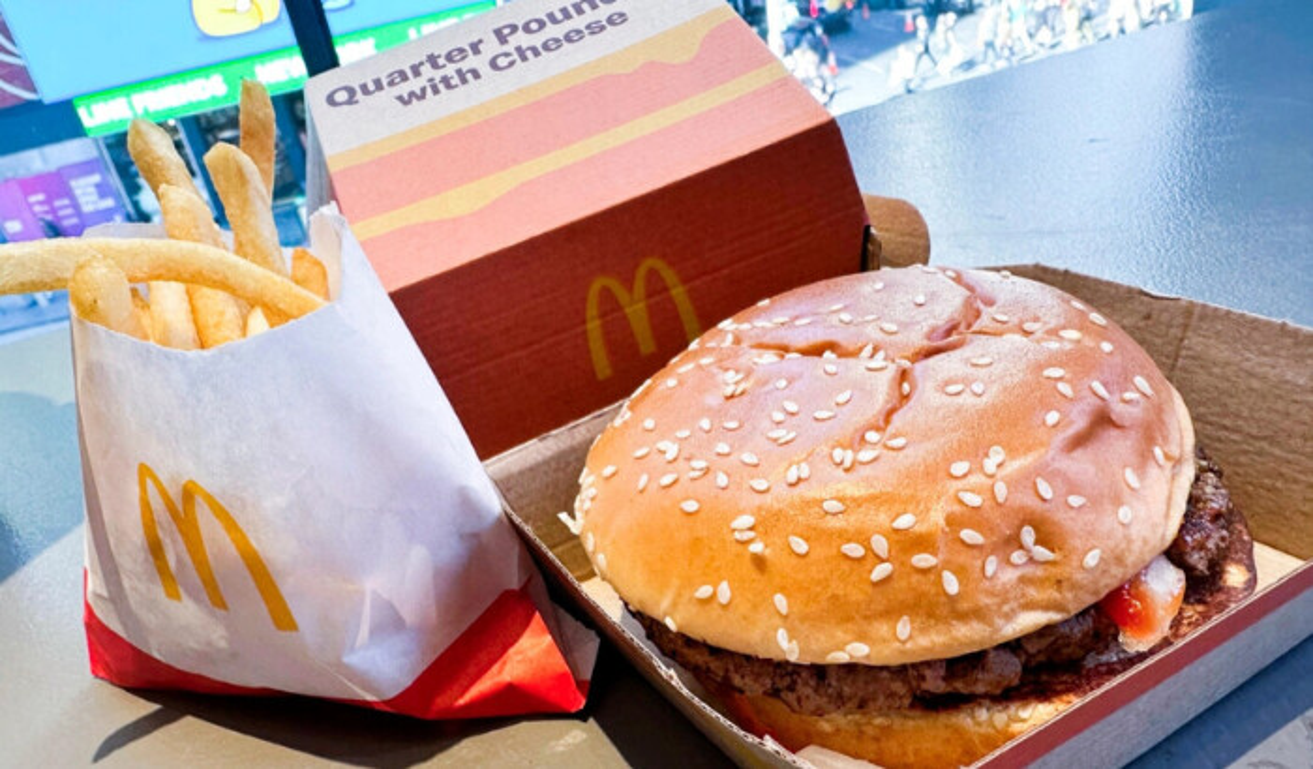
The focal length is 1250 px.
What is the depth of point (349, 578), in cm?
21.8
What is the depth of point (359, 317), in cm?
21.5
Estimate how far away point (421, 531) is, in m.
0.225
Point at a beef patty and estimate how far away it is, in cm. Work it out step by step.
Pixel: (1015, 659)
Edges: (706, 681), (1252, 569)
Apparent size = sqrt((1252 - 706)^2 + (681 - 569)^2) = 557 px
Physical size ≈ 9.3 cm
Depth = focal length * physical size / apparent size = 1250 * 9.3 / 557 = 20.9 cm
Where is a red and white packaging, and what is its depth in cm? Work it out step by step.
Pixel: (306, 522)
Edges: (77, 376), (584, 698)
Apparent size = sqrt((584 - 77)^2 + (698 - 376)^2) = 601 px
Physical size ≈ 10.5 cm
Depth = focal length * physical size / apparent size = 1250 * 10.5 / 601 = 21.8 cm
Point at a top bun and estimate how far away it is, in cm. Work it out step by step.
Pixel: (891, 469)
Edges: (576, 514), (1190, 424)
Apparent size = sqrt((1190 - 576)^2 + (514 - 424)^2) = 621 px
Physical size ≈ 10.6 cm
Depth = focal length * physical size / apparent size = 1250 * 10.6 / 621 = 21.3 cm
